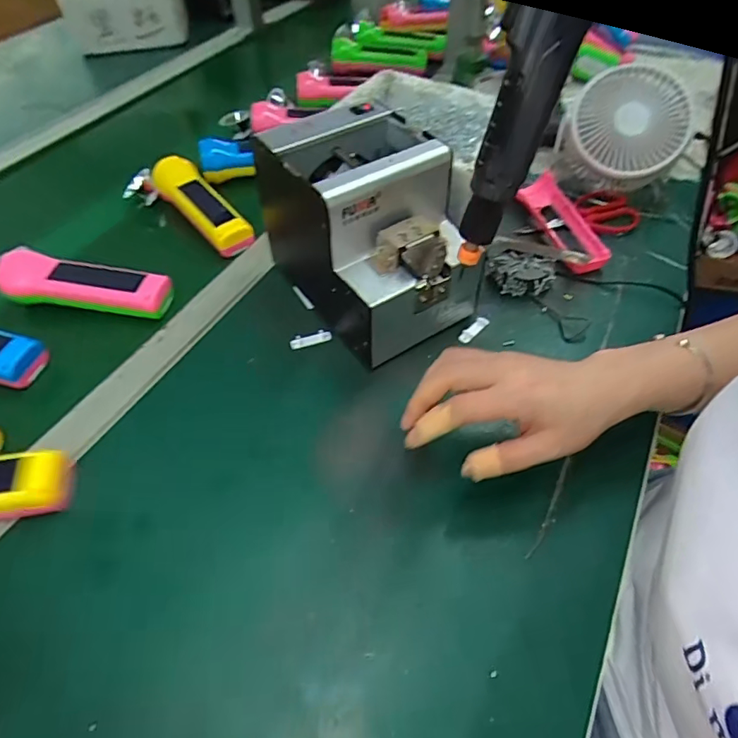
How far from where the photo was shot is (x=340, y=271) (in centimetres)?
42.1

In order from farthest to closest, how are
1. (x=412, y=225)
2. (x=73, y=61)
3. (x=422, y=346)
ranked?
(x=73, y=61) > (x=422, y=346) > (x=412, y=225)

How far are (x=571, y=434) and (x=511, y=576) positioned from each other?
4.10 inches

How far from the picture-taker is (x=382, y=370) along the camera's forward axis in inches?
18.16

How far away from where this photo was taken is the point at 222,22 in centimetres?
79.2

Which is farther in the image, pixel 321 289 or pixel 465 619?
pixel 321 289

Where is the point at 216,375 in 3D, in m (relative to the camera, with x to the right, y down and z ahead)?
(-0.134, 0.006, 0.456)

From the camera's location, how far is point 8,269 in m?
0.492

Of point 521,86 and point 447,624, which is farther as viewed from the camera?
point 447,624

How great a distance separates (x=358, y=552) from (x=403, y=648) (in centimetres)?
6.7

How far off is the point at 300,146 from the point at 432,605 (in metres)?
0.360

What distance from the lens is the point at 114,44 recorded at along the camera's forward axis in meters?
0.780

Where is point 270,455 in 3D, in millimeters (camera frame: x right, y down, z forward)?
(-78, 68, 408)

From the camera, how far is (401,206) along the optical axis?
1.400ft

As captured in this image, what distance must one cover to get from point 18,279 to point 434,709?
0.500 m

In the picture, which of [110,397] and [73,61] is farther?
[73,61]

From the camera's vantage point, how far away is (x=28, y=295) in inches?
19.43

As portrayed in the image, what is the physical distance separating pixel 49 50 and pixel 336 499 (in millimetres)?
850

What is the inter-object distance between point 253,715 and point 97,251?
1.799ft

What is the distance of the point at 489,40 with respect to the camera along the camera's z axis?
69.0 cm

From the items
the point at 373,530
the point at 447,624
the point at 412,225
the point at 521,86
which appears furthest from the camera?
the point at 412,225

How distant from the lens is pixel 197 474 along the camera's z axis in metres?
0.398

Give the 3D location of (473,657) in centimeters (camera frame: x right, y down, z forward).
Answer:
(6.4, 17.8, 31.8)
